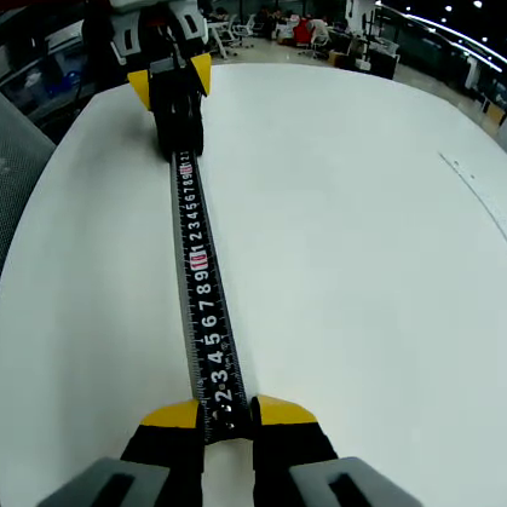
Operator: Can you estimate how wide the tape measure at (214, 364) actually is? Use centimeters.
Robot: 2.3
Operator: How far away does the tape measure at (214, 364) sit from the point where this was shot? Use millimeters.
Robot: 120
